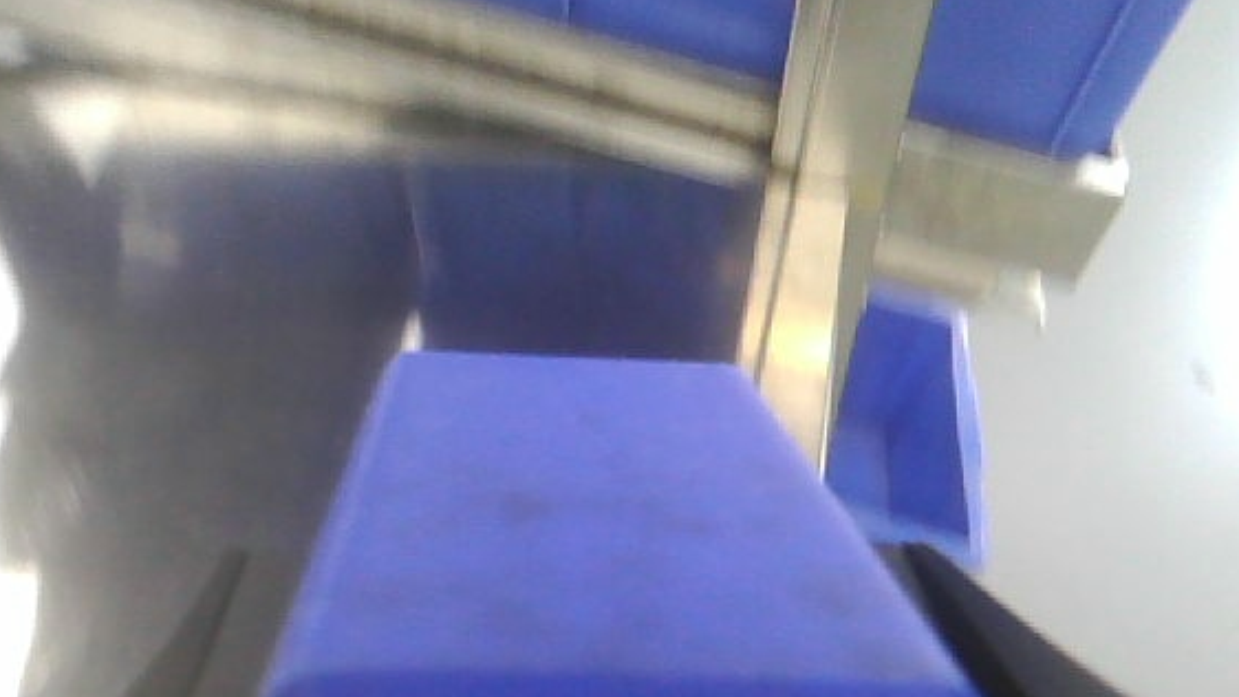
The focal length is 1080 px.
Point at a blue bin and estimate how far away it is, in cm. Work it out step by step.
Pixel: (598, 647)
Edge pixels: (289, 622), (922, 622)
Apparent span = 922 - 289 = 633 px
Real span ≈ 4.3 cm
Distance from the camera = focal length × real span / apparent span = 1080 × 4.3 / 633 = 7.3 cm
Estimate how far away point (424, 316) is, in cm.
48.0
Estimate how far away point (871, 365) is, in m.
1.185
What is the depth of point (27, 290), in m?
0.481
